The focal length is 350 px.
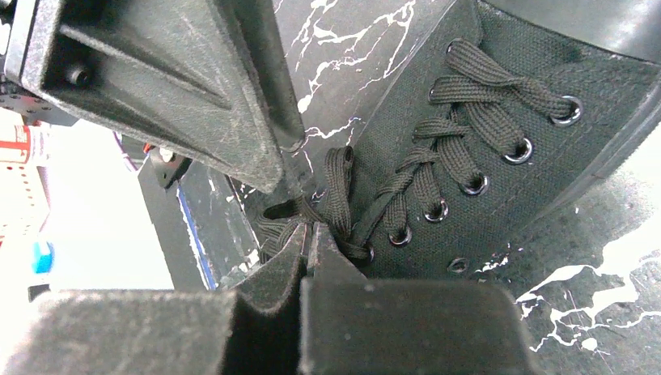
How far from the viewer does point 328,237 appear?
0.397 feet

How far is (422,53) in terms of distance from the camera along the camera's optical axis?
0.15m

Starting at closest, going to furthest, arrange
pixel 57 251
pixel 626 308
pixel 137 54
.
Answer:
pixel 137 54, pixel 626 308, pixel 57 251

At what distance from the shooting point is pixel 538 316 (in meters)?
0.14

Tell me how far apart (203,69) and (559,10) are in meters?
0.11

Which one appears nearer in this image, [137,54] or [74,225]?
[137,54]

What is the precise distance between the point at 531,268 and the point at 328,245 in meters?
0.09

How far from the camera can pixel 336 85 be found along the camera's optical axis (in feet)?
0.70

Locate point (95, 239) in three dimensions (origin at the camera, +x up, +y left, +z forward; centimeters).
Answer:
(-6.9, 31.3, 46.1)

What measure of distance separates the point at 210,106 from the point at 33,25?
49 millimetres

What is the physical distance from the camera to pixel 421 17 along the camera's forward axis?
0.18 metres

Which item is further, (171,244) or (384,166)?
(171,244)

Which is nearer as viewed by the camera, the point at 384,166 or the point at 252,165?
the point at 252,165

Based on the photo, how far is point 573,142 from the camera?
0.11m

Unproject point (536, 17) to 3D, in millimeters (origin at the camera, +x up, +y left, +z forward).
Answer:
(54, -66, 111)

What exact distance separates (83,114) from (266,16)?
0.08 meters

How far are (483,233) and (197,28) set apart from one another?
11.2 cm

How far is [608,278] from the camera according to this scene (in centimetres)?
13.0

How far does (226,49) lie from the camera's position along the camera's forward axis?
0.11 m

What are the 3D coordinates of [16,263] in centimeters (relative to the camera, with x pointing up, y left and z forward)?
(-14.2, 58.6, 64.7)

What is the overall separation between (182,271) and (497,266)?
270mm

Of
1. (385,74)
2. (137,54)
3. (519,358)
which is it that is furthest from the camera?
(385,74)

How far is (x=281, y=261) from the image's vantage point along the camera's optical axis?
0.322 ft
